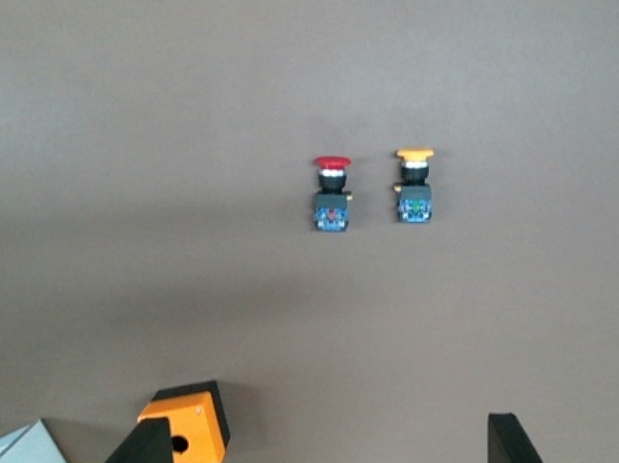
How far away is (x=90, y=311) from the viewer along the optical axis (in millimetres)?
635

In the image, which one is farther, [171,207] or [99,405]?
[99,405]

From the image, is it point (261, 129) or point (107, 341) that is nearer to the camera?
point (261, 129)

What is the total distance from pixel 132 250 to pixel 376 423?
0.346 metres

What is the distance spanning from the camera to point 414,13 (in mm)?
554

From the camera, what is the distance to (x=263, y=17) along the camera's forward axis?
56.6 cm

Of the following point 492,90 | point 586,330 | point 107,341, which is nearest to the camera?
point 492,90

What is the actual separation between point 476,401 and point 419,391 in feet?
0.229

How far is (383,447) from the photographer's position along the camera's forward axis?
0.641 meters

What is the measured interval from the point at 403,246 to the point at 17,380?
471mm

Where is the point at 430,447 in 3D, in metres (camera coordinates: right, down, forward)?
(0.147, 0.261, 0.637)

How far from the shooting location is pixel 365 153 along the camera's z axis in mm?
583

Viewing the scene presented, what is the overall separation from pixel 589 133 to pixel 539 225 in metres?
0.114

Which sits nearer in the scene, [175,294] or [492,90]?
[492,90]

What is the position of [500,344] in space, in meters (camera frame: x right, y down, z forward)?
(0.223, 0.132, 0.609)

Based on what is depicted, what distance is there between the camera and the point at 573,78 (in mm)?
552

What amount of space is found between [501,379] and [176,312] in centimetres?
38.6

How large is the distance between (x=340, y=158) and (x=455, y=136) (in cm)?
12.9

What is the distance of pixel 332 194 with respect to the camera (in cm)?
56.5

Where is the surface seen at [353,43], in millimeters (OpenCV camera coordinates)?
(47, -199, 564)

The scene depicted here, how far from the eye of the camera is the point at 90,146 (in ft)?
1.979

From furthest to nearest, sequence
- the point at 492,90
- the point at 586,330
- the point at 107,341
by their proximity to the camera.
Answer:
the point at 107,341 > the point at 586,330 > the point at 492,90

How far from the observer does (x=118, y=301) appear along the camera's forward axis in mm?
631
